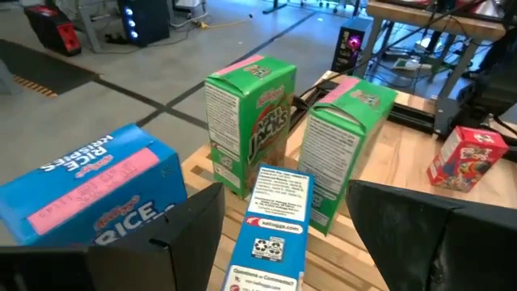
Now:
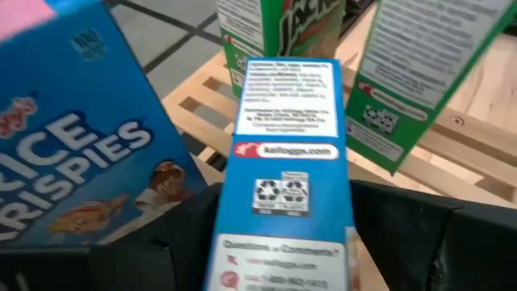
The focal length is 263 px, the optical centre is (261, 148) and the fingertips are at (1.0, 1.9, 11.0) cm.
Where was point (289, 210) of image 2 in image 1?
[270, 257]
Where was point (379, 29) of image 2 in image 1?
[305, 151]
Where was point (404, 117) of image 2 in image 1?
[325, 198]
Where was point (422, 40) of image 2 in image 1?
[326, 159]
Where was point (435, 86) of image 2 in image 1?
[336, 182]
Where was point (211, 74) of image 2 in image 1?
[196, 163]
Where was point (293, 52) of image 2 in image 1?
[258, 155]
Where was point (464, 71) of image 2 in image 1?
[347, 175]
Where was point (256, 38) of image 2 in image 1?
[234, 148]
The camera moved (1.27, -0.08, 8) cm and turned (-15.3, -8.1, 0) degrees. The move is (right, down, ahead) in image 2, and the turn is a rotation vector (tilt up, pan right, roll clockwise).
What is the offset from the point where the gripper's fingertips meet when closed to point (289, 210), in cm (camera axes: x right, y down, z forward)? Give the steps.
In image 1: (270, 257)
Lens distortion: too large to triangulate
Depth by eye ≈ 8.0 cm
Right of the camera = (x − centre x) × depth / focal length = (289 − 261) × 8.0 / 263 = 0.9 cm
Down from the camera = (y − centre y) × depth / focal length = (210 − 148) × 8.0 / 263 = 1.9 cm
From the fingertips = (right, down, depth) − fingertips = (0.9, 1.9, 8.0) − (1.0, 1.9, 11.0) = (-0.1, 0.0, -3.0) cm
If I closed now, would that point be between the fingertips? maybe
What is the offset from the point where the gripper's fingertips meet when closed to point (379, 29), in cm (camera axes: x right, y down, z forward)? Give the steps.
In image 1: (305, 151)
Lens distortion: small
With the camera's turn undone = (305, 151) rotated by (15.3, 8.1, 0) degrees = (347, 78)
Shift in y = 78 − 29 = 49 px
Pixels from centre = 78 − 148 = -70 px
Depth = (focal length × move down − pixels from centre × move ahead) / shift = (263 × (-0.08) − (-70) × 8) / 49 = (-21.04 − (-560)) / 49 = 538.96 / 49 = 11.0 cm
Right of the camera = (x − centre x) × depth / focal length = (379 − 261) × 11.0 / 263 = 4.9 cm
Down from the camera = (y − centre y) × depth / focal length = (29 − 148) × 11.0 / 263 = -5.0 cm
From the fingertips = (right, down, depth) − fingertips = (4.9, -5.0, 11.0) − (1.0, 1.9, 11.0) = (3.9, -6.9, 0.0) cm
If I closed now, would that point be between the fingertips? no
